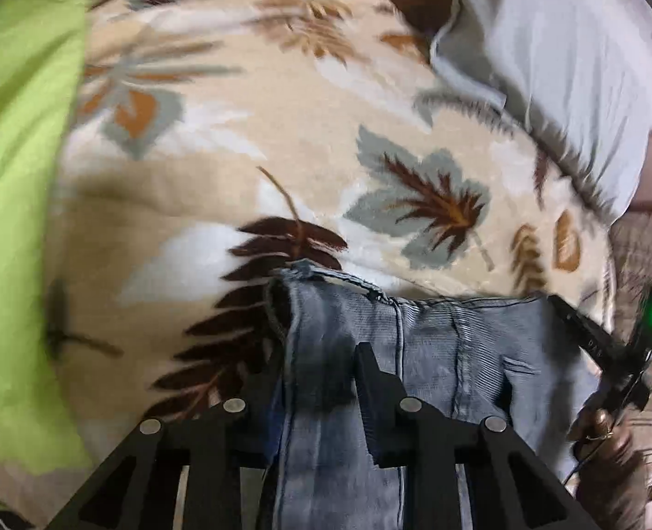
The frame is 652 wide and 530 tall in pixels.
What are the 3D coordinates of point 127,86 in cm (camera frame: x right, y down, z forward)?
(-14.2, -13.1, 13.6)

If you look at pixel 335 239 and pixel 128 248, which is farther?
pixel 335 239

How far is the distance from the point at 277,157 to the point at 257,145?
15mm

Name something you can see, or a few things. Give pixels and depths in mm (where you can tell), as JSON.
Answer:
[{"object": "bright green cloth", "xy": [8, 206]}, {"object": "cream plush blanket", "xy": [225, 192], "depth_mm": 148}, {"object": "pale grey pillow", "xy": [562, 68]}]

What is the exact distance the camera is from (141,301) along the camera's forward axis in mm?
118

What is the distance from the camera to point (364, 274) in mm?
172

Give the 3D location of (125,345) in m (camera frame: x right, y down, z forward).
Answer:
(-0.098, 0.038, 0.109)

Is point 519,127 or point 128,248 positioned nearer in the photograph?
point 128,248

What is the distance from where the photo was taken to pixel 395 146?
0.211 m

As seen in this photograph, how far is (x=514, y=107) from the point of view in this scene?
0.299 metres

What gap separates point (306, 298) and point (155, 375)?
0.277 ft

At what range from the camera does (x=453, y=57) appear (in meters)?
0.273

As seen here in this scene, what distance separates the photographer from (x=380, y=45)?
25.2 centimetres

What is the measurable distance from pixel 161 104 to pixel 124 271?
0.115m

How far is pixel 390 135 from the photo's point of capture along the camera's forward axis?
21.2 cm

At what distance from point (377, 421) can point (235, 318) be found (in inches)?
3.51

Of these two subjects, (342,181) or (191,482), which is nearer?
(191,482)

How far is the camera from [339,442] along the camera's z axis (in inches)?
4.46
